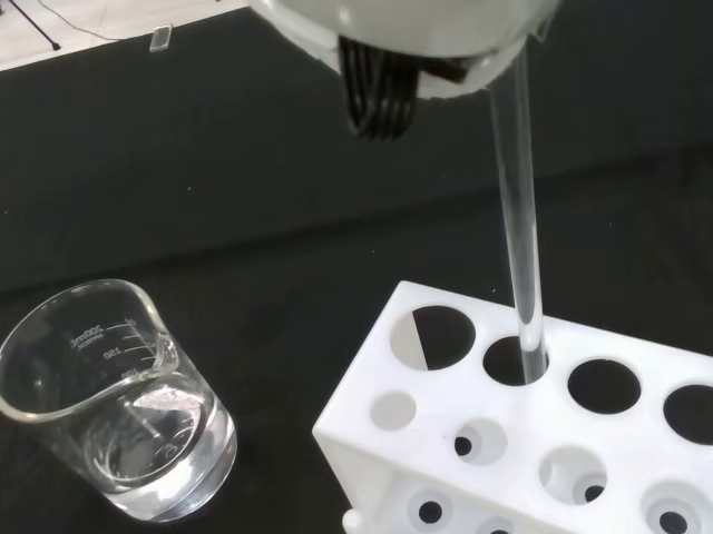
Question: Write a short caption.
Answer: A gripper holds a clear glass rod or tube at a hole in a white rack, near a beaker of clear liquid.

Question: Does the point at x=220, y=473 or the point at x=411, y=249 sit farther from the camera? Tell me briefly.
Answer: Probably the point at x=411, y=249.

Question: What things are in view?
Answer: glass beaker, clear glass rod or tube, white rack, white gripper

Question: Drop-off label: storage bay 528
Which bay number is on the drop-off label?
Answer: The drop-off label says bay 528.

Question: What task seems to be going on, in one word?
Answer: Insertion

